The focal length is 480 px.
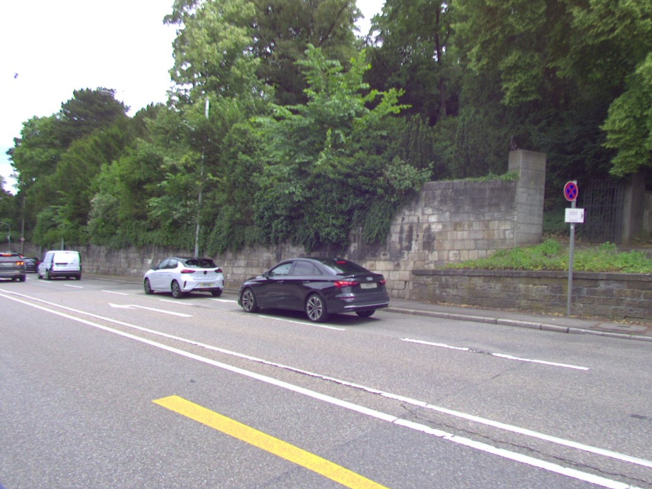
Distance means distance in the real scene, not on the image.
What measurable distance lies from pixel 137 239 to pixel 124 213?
10.4 feet

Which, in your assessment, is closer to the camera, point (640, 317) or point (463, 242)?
point (640, 317)

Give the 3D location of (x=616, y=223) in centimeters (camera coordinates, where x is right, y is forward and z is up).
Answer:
(977, 1536, 69)

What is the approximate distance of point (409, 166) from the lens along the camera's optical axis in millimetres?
14194

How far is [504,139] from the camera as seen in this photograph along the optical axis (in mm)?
19728

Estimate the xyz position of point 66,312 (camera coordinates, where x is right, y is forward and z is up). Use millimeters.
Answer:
(-6489, 12449, -1662)

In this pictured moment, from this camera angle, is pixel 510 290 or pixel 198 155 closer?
pixel 510 290

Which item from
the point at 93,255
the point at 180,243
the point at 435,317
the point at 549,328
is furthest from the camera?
the point at 93,255

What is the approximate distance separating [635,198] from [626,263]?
6.55 metres

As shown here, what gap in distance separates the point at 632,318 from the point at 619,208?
7.17 m

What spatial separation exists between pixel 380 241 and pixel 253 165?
7.50 metres

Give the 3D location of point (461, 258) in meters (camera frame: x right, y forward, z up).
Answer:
(3.86, 13.33, -0.39)

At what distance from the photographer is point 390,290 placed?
9.71 metres

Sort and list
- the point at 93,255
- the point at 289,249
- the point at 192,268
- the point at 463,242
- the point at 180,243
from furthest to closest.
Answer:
the point at 93,255 → the point at 180,243 → the point at 289,249 → the point at 192,268 → the point at 463,242

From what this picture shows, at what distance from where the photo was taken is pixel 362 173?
1466 centimetres

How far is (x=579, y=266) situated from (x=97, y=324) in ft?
34.6

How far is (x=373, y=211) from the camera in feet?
48.3

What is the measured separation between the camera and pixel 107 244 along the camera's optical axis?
3449 centimetres

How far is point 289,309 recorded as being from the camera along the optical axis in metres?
11.2

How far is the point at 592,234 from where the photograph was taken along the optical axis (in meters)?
16.4

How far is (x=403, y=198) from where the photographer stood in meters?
14.1

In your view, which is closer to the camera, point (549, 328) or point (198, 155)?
point (549, 328)

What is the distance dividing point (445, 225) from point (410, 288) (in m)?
3.94
